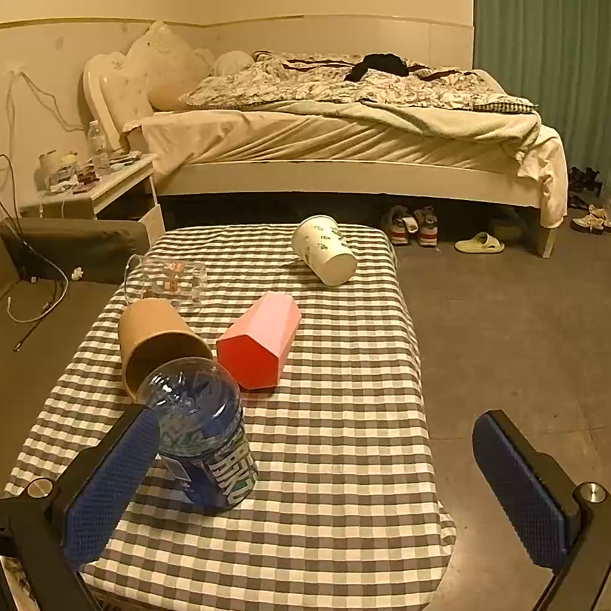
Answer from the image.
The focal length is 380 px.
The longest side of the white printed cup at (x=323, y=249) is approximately 10 centimetres.
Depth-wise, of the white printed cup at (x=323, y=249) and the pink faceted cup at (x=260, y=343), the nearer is the pink faceted cup.
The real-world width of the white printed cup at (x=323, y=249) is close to 6 centimetres.
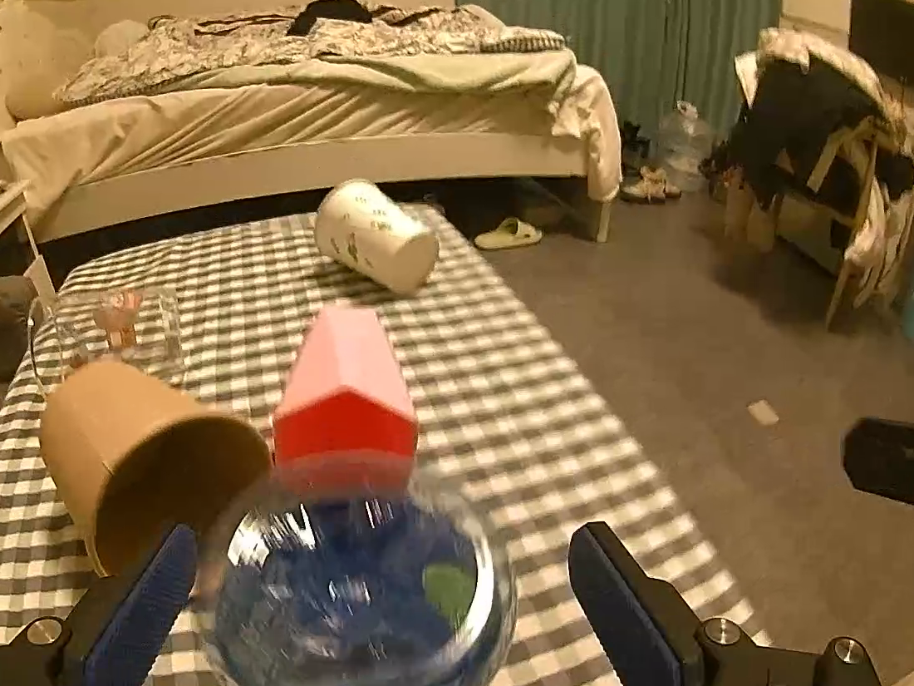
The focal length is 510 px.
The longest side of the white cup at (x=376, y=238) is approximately 10 centimetres.
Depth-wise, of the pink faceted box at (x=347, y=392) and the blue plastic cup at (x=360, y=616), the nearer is the blue plastic cup.
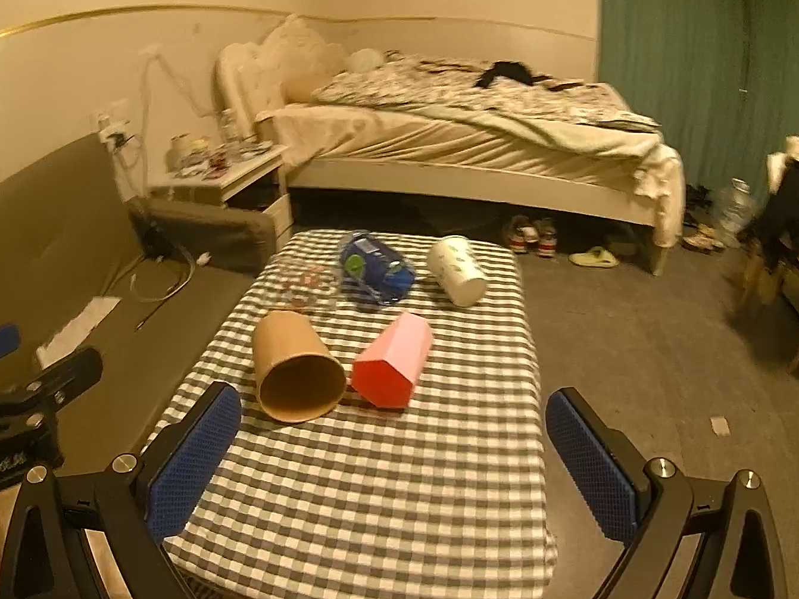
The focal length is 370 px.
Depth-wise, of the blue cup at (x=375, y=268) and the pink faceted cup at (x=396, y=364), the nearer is the pink faceted cup.
